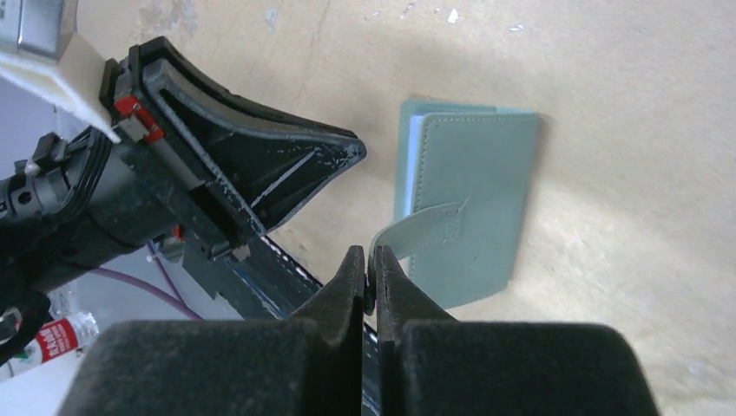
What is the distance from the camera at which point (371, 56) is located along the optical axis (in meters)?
0.248

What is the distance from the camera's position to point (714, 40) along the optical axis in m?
0.155

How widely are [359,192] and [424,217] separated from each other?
0.357 ft

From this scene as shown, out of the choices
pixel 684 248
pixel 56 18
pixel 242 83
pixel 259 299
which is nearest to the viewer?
pixel 56 18

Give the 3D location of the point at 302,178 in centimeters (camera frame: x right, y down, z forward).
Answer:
(-4.3, -2.1, 22.3)

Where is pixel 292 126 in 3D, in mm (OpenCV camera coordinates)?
(-45, -49, 207)

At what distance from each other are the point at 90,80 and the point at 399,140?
16.1 centimetres

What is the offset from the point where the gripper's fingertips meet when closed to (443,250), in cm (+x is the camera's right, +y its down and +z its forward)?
(3.7, 0.3, 4.6)

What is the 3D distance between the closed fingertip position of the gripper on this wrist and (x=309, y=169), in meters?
0.091

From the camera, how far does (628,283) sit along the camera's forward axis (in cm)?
19.6

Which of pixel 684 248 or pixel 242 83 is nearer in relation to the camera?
pixel 684 248

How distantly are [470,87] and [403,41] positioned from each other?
0.175 ft

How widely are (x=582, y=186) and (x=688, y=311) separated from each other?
0.259 feet

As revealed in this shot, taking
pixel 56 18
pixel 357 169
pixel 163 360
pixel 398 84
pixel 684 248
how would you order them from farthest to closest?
pixel 357 169, pixel 398 84, pixel 684 248, pixel 56 18, pixel 163 360

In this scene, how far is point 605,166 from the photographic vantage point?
0.189 metres

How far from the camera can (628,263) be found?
193 mm

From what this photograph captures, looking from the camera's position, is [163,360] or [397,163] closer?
[163,360]

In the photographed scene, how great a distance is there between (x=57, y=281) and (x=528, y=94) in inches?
10.02

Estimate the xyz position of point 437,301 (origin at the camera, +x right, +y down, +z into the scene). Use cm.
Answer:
(3.5, 4.8, 20.8)

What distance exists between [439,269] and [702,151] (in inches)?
5.13

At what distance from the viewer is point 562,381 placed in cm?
3.1

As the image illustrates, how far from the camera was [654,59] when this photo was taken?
0.167 m

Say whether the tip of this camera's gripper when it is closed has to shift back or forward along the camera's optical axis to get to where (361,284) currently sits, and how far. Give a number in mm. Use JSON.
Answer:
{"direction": "back", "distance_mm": 46}

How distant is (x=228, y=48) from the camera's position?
322 mm

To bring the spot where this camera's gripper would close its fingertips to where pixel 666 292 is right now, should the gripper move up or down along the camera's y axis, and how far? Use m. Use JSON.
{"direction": "down", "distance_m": 0.024}

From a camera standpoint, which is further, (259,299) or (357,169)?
(259,299)

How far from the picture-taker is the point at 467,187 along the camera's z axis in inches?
7.43
